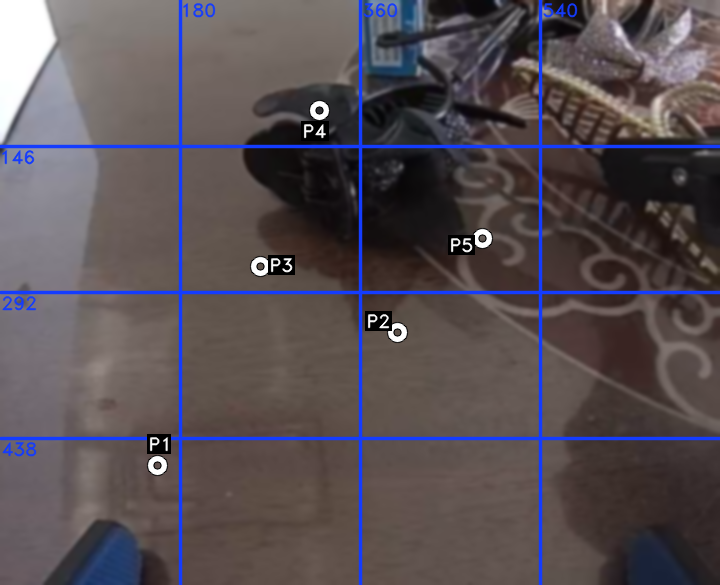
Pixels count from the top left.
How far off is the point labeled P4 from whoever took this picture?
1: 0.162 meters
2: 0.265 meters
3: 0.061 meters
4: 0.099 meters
1
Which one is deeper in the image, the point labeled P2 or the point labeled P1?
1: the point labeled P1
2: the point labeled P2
2
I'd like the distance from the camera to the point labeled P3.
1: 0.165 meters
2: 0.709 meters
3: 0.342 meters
1
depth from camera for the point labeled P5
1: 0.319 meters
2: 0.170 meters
2
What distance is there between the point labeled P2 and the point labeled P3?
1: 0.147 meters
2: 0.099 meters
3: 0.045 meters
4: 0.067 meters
3
